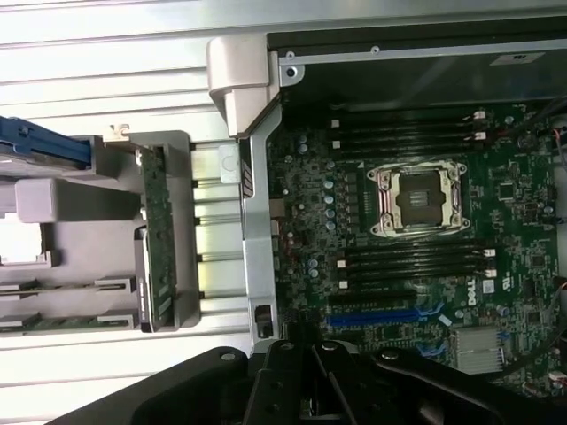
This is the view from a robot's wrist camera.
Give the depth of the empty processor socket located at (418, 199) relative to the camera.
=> About 35 cm.
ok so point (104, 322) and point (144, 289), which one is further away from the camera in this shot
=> Point (104, 322).
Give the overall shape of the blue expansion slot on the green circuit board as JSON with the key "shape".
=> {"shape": "long thin rectangle"}
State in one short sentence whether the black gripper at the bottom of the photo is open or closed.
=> The gripper appears to be closed, with its fingers together.
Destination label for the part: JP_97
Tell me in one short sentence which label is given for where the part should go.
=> The part should go to JP_97.
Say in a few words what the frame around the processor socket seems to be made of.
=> Silvery metal
